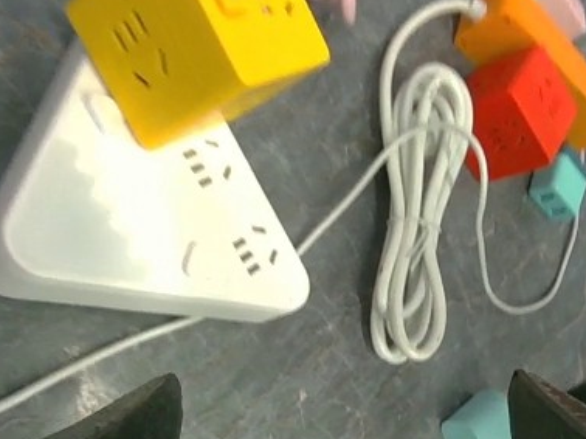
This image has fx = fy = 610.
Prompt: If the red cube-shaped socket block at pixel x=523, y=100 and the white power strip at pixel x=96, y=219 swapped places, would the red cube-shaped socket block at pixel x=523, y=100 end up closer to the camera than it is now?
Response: yes

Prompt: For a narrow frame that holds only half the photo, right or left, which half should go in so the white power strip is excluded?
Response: right

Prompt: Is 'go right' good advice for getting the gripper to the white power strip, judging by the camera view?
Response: no

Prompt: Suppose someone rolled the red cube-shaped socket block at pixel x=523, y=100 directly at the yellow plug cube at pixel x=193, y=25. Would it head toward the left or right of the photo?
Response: left

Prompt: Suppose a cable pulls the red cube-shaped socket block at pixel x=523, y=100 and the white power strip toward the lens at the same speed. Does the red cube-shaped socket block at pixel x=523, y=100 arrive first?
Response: no

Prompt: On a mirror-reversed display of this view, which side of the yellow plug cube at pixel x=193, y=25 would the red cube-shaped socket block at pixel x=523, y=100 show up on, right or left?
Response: left

